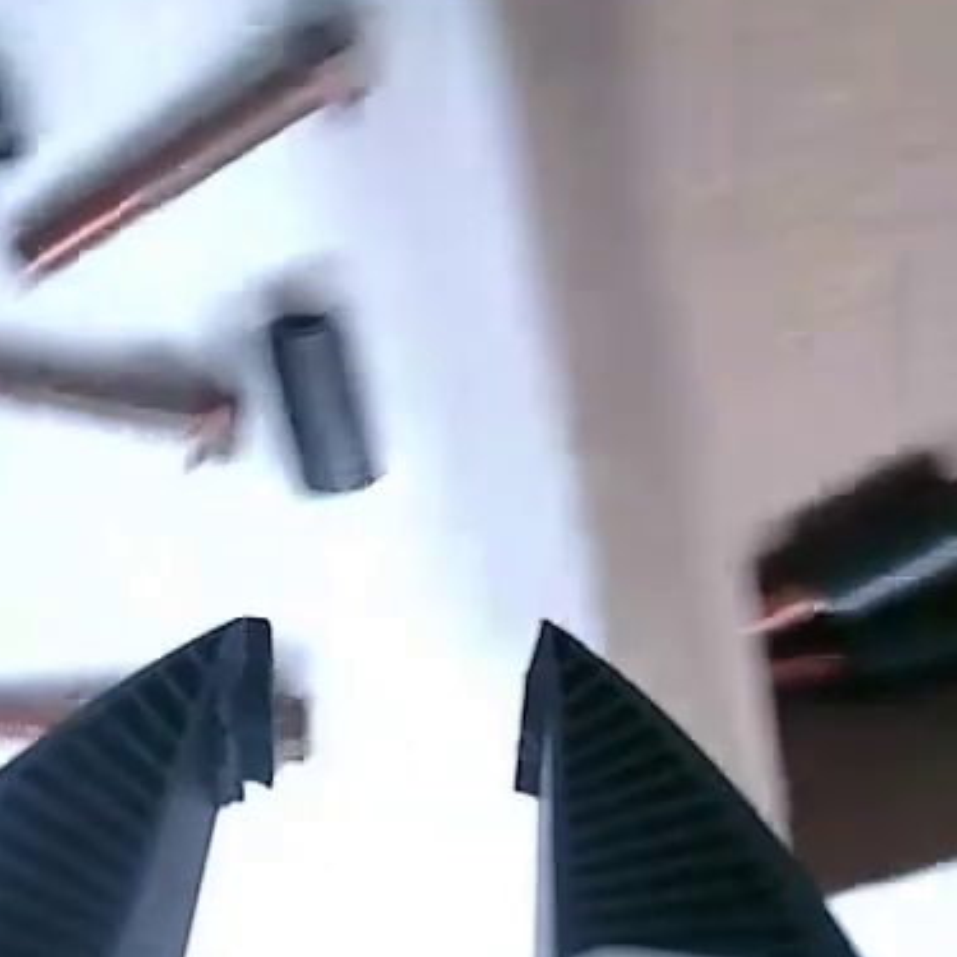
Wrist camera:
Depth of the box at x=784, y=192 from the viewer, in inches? Its depth is about 9.1 inches.
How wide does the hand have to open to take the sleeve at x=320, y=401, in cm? About 1.4 centimetres, judging by the image.
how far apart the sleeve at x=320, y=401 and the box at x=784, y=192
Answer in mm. Around 104 millimetres, point to point.
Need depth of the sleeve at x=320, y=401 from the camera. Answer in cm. Maybe 21.5 centimetres.
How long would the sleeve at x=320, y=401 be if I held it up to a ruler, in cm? I'd put the sleeve at x=320, y=401 at 3.6 centimetres.
